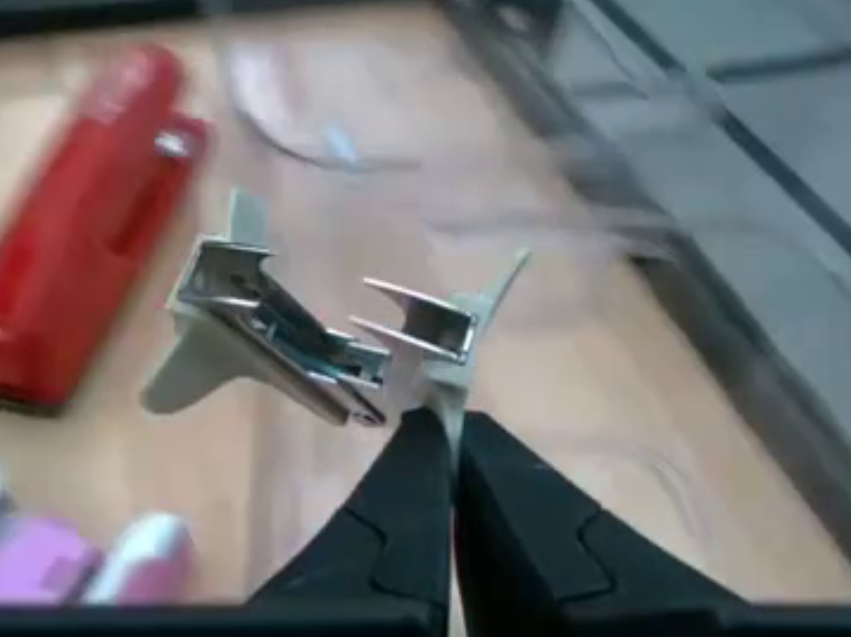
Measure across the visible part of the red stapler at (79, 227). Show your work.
Physical span ≈ 5.3 cm
Opposite edges: (26, 197), (144, 264)
Apparent span = √((144 − 26)² + (264 − 197)²) = 136 px
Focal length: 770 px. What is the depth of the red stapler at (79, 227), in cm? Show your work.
Depth = focal length × physical span ÷ apparent span = 770 × 5.3 ÷ 136 = 30.0 cm
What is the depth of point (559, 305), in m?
0.341
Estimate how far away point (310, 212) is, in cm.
36.7
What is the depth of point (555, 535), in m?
0.069
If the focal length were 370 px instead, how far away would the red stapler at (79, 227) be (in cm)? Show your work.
Depth = focal length × physical span ÷ apparent span = 370 × 5.3 ÷ 136 = 14.4 cm
